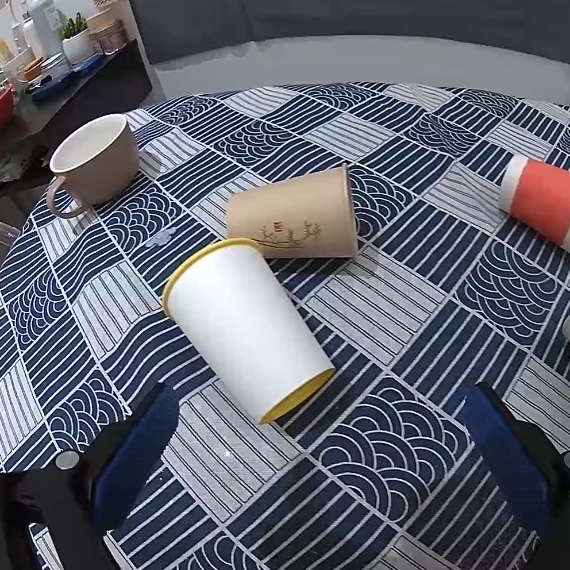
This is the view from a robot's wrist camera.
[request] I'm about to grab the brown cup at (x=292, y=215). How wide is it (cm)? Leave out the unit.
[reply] 5.4
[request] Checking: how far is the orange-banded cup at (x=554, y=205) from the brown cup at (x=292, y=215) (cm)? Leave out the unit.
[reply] 20.3
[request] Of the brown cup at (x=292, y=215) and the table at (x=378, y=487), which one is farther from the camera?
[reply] brown cup
